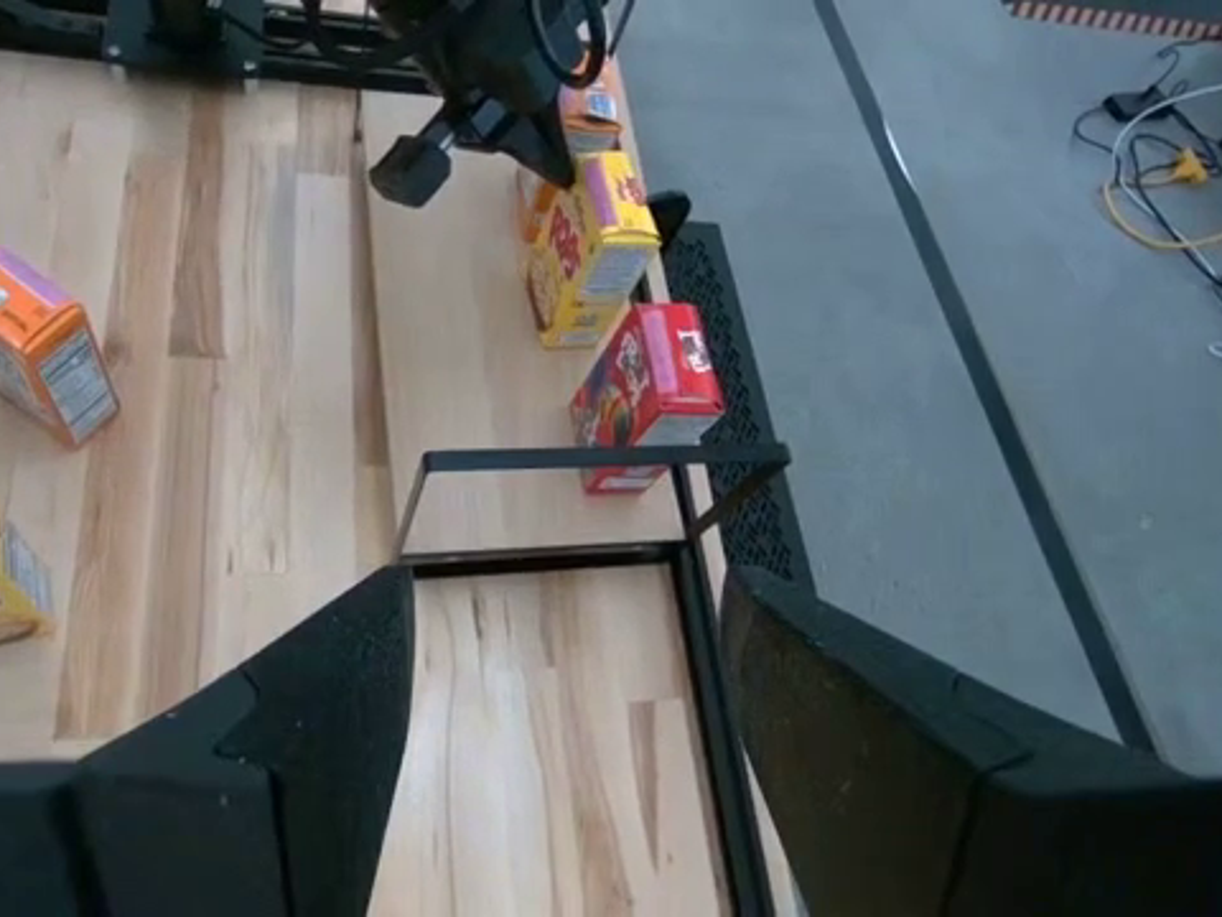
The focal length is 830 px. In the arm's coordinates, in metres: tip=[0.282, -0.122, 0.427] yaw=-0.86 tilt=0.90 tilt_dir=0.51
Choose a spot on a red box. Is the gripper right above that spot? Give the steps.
Red box: pixel (645, 403)
Where the gripper would land: (334, 864)
Offset right in the image ≈ 0.145 m
Offset up in the image ≈ 0.234 m
Image right, in the arm's axes = (cos(yaw), sin(yaw)) = (cos(-0.86), sin(-0.86)) = (0.652, -0.758)
Image up, in the arm's axes = (-sin(yaw), cos(yaw)) = (0.758, 0.652)
Move = offset right × image right + offset up × image up = 0.145 × (0.652, -0.758) + 0.234 × (0.758, 0.652) = (0.272, 0.043) m
Goal = tip + move = (0.282, -0.122) + (0.272, 0.043) = (0.554, -0.079) m
Distance to move = √(0.272² + 0.043²) = 0.275 m
Lined up (within 0.02 m)? 0.275 ≥ 0.02, so no
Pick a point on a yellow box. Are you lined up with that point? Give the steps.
Yellow box: pixel (594, 250)
Where the gripper would land: (334, 864)
Offset right in the image ≈ 0.117 m
Offset up in the image ≈ 0.338 m
Image right, in the arm's axes = (cos(yaw), sin(yaw)) = (cos(-0.86), sin(-0.86)) = (0.652, -0.758)
Image up, in the arm's axes = (-sin(yaw), cos(yaw)) = (0.758, 0.652)
Move = offset right × image right + offset up × image up = 0.117 × (0.652, -0.758) + 0.338 × (0.758, 0.652) = (0.332, 0.132) m
Goal = tip + move = (0.282, -0.122) + (0.332, 0.132) = (0.614, 0.010) m
Distance to move = √(0.332² + 0.132²) = 0.357 m
Lined up (within 0.02 m)? 0.357 ≥ 0.02, so no
